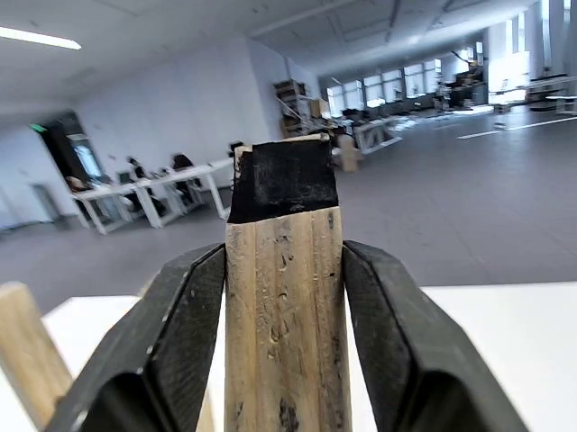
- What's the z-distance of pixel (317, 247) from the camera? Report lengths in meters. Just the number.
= 0.092
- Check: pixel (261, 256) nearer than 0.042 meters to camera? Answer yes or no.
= no
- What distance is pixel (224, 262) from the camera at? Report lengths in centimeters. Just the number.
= 9.6
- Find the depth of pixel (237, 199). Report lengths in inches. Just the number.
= 3.9
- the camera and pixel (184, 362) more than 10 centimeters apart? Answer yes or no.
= no
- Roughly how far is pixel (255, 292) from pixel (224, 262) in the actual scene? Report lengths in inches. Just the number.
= 0.6
